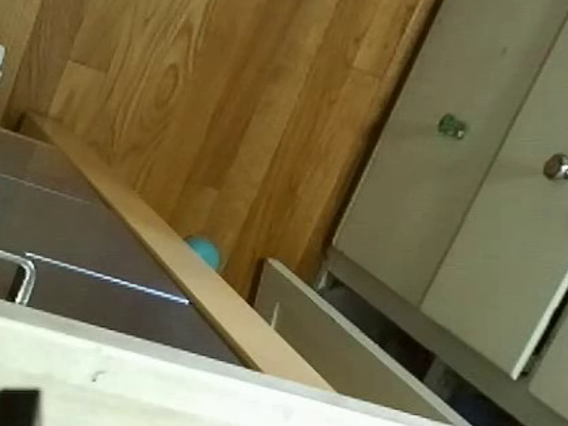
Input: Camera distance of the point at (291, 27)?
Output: 145.5 centimetres
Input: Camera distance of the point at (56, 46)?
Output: 133.0 centimetres
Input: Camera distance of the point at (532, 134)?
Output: 126.1 centimetres
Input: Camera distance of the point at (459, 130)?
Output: 138.2 centimetres
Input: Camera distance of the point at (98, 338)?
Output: 45.6 centimetres
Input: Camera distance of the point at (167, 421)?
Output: 47.6 centimetres
